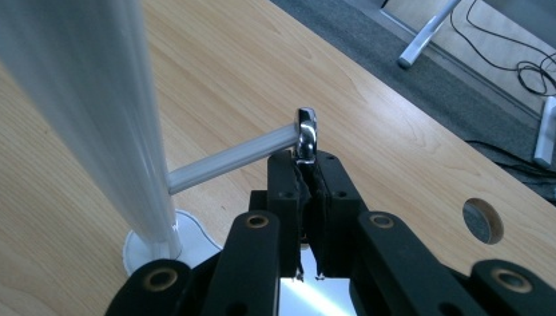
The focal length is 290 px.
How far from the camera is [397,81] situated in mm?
1304

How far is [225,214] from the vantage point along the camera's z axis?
0.241 meters

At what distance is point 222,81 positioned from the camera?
0.982ft

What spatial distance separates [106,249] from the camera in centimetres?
20.8

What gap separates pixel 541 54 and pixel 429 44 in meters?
0.818

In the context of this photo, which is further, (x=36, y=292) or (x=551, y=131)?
(x=551, y=131)

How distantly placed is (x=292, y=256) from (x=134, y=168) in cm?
5.0

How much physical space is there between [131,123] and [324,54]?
1.069 feet

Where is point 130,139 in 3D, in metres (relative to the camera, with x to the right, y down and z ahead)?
(-0.036, -0.004, 0.070)

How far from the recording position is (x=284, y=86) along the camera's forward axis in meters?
0.317

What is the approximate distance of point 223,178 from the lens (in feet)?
0.834

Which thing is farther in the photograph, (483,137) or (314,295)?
(483,137)

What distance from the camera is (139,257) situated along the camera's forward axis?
0.203 meters

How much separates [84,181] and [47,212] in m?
0.031

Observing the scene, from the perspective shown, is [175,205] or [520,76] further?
[520,76]

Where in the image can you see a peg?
(226, 160)

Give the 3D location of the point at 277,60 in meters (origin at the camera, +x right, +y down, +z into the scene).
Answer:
(-0.001, -0.111, 0.331)

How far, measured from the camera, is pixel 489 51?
1598 mm

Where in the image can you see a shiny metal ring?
[305, 134]
